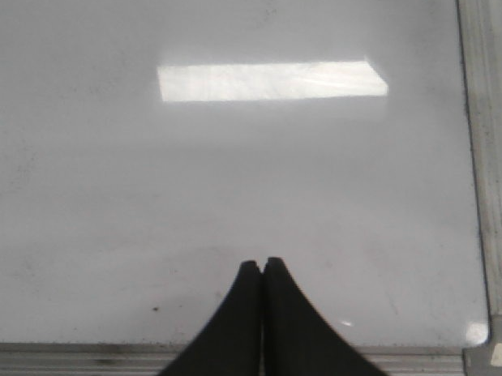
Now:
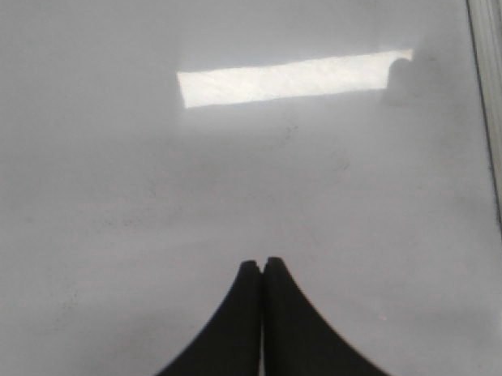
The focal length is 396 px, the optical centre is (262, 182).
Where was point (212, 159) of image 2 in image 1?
[186, 37]
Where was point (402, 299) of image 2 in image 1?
[368, 183]
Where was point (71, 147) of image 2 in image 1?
[38, 14]
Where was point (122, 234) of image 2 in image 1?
[86, 105]
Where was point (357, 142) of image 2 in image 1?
[334, 31]
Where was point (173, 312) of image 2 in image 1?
[134, 185]
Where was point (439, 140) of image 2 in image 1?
[414, 35]
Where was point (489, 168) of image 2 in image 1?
[460, 65]
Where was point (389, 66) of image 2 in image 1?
out of view
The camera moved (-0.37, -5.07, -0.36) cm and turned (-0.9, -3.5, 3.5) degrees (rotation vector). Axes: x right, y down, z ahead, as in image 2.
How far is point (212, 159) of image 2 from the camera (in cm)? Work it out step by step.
In image 1: (186, 37)
Lens distortion: small
Corrected for the turn = (186, 37) rotated by (0.9, 3.5, -3.5) degrees = (202, 36)
Shift in y = 36 − 159 = -123 px
Pixels from centre = 36 − 182 = -146 px
Depth = (focal length × move down − pixels from centre × move ahead) / shift = (396 × (-5.07) − (-146) × (-0.36)) / (-123) = (-2007.72 − 52.56) / (-123) = -2060.28 / (-123) = 16.8 cm
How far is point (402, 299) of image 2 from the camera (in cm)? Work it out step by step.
In image 1: (368, 183)
Lens distortion: small
Corrected for the turn = (368, 183) rotated by (0.9, 3.5, -3.5) degrees = (394, 169)
Shift in y = 169 − 299 = -130 px
Pixels from centre = 169 − 182 = -13 px
Depth = (focal length × move down − pixels from centre × move ahead) / shift = (396 × (-5.07) − (-13) × (-0.36)) / (-130) = (-2007.72 − 4.68) / (-130) = -2012.4 / (-130) = 15.5 cm
